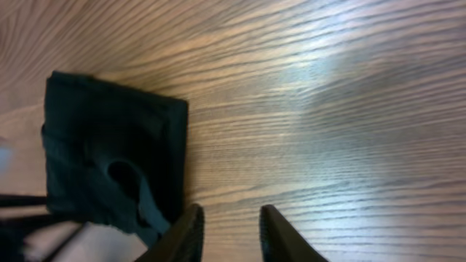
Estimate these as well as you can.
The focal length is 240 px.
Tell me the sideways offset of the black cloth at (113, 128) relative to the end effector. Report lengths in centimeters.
Probably 14.0 centimeters left.
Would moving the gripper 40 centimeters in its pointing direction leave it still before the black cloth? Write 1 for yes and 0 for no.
0
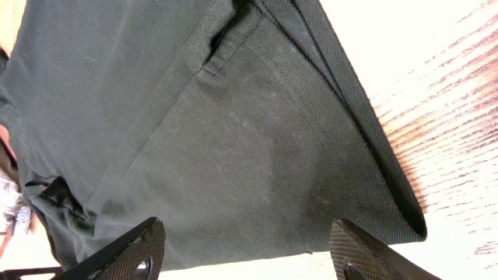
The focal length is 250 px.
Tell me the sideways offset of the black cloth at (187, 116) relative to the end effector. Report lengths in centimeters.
Probably 4.3 centimeters left.
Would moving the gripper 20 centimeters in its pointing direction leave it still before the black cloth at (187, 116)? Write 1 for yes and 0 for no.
0
